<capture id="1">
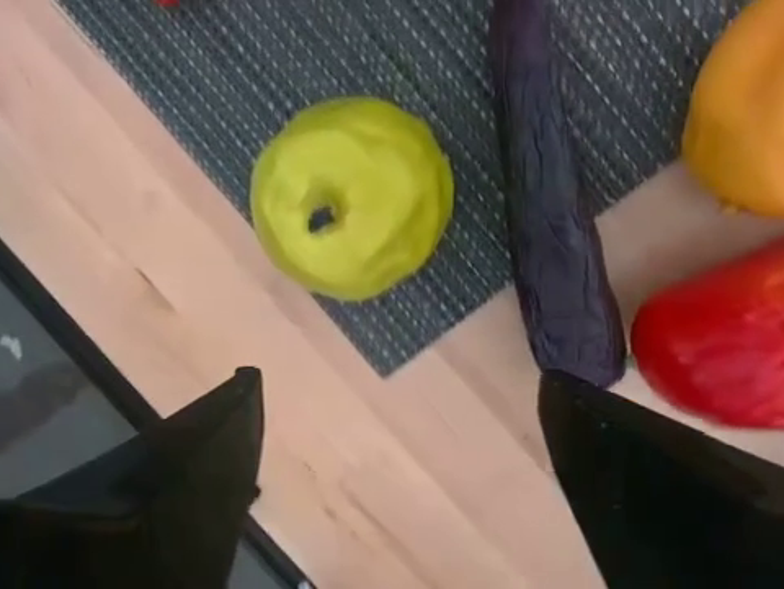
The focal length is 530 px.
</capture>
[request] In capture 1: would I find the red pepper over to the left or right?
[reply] Right.
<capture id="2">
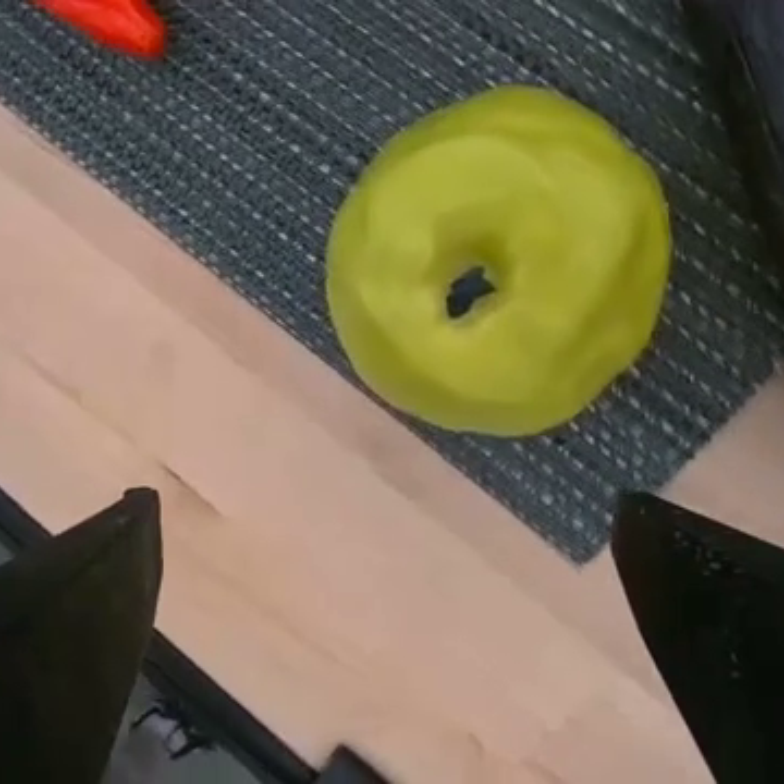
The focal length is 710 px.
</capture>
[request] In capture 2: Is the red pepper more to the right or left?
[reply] Left.
